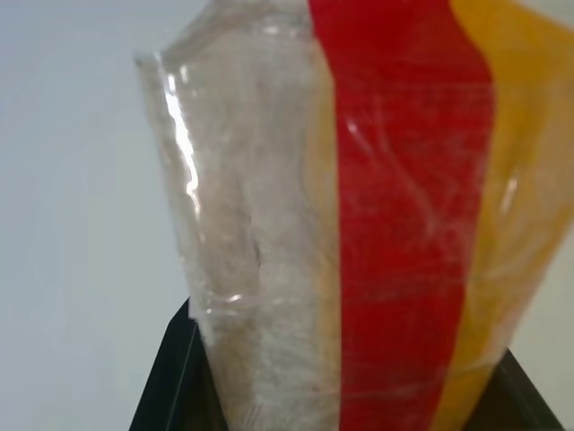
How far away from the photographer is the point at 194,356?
6.4cm

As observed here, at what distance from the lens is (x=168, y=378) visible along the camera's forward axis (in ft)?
0.199

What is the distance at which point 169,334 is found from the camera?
0.070 meters

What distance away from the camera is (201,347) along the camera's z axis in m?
0.065

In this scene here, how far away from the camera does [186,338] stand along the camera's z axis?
6.7 cm

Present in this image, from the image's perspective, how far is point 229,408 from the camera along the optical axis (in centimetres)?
6.8

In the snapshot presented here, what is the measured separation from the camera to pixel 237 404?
0.223ft

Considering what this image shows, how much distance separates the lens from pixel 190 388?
2.34 inches

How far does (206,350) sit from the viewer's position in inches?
2.65
